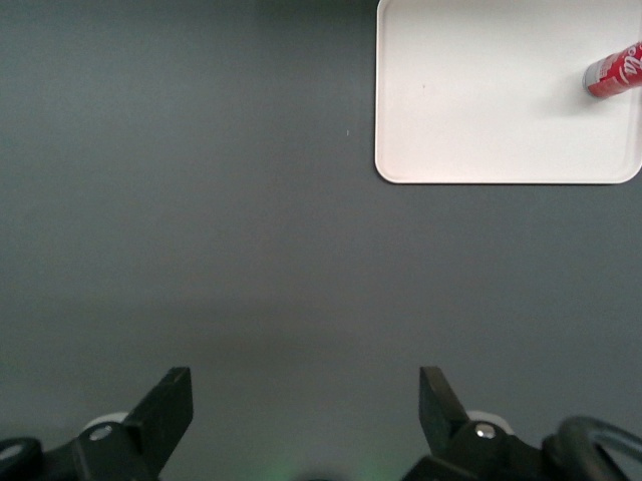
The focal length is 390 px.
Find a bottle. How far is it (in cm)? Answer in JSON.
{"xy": [614, 72], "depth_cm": 47.0}
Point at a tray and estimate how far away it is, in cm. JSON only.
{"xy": [483, 109], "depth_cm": 53.4}
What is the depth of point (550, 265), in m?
0.570
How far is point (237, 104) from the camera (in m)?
0.546
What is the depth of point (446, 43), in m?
0.521
